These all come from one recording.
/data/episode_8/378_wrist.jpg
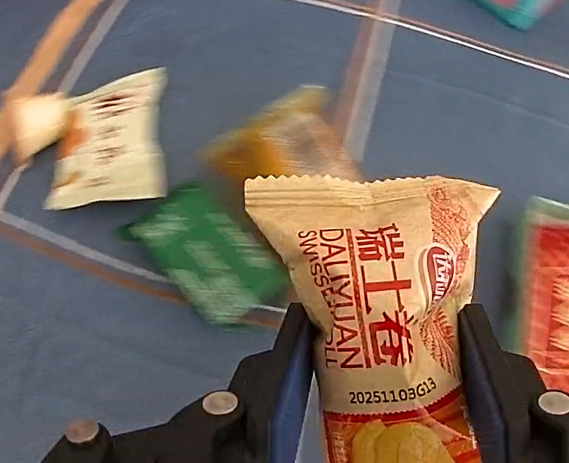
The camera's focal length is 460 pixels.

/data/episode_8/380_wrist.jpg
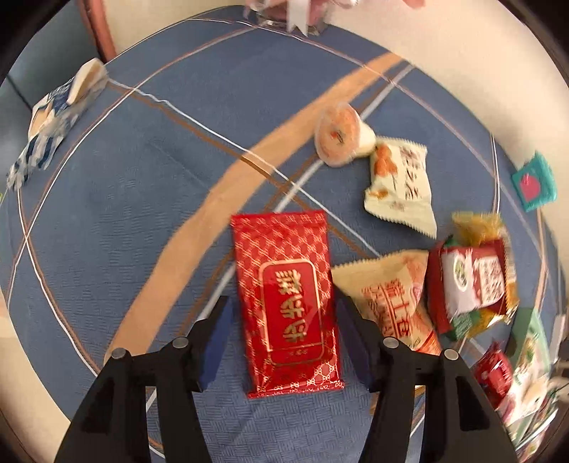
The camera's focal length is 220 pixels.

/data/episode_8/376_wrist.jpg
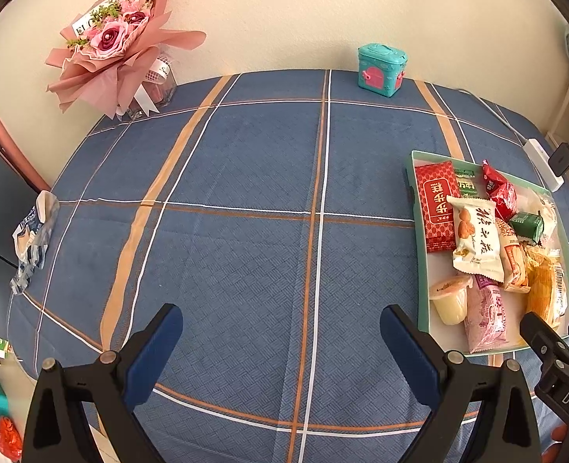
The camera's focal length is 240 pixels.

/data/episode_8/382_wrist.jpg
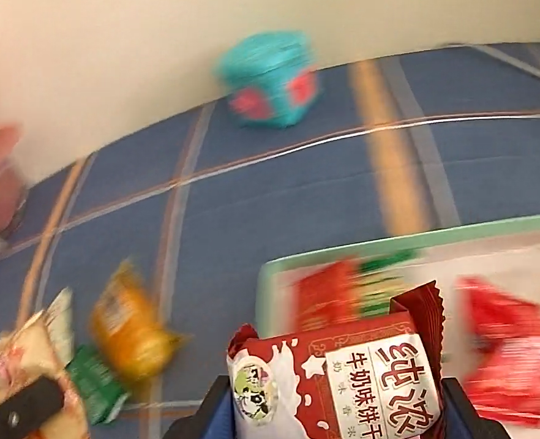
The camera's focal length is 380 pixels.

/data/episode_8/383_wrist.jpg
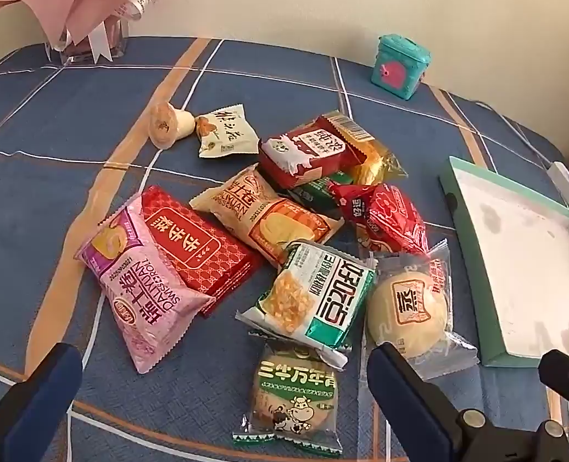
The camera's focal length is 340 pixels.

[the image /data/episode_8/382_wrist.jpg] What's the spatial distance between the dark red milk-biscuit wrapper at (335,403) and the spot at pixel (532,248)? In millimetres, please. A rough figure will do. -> around 205 mm
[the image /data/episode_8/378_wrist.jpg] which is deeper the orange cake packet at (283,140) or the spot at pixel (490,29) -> the spot at pixel (490,29)
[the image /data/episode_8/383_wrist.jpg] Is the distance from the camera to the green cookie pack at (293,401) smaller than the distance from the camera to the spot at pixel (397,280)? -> yes
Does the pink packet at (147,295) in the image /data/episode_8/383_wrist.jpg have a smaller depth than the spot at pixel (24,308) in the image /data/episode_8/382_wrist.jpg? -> yes
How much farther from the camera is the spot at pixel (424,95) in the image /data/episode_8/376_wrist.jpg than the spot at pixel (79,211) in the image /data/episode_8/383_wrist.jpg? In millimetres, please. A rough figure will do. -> 125 mm
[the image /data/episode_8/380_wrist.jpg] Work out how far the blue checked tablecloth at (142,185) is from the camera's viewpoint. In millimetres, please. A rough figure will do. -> around 136 mm
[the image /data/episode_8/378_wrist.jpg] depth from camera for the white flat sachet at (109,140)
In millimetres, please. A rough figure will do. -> around 247 mm
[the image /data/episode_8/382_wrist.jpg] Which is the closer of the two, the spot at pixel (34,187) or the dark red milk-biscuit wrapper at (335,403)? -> the dark red milk-biscuit wrapper at (335,403)
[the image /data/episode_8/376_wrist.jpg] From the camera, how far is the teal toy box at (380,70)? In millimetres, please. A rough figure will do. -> around 326 mm
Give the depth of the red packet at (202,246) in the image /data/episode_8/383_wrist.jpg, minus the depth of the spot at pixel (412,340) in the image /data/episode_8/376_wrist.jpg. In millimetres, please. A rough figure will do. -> 158 mm
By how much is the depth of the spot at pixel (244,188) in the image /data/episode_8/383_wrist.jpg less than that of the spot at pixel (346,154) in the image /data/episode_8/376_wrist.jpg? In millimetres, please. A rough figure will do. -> 53 mm
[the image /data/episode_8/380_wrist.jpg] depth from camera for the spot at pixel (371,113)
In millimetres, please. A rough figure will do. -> around 175 mm
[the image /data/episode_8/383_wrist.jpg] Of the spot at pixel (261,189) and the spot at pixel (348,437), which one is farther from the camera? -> the spot at pixel (261,189)
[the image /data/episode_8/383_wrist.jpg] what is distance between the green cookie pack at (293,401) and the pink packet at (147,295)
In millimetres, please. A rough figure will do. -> around 101 mm
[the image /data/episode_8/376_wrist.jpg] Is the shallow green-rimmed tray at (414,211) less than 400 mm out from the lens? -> yes
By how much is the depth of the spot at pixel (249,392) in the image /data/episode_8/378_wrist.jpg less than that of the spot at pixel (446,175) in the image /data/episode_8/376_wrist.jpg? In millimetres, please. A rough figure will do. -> 142 mm
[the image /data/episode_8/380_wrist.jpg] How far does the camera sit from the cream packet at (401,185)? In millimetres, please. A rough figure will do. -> around 138 mm
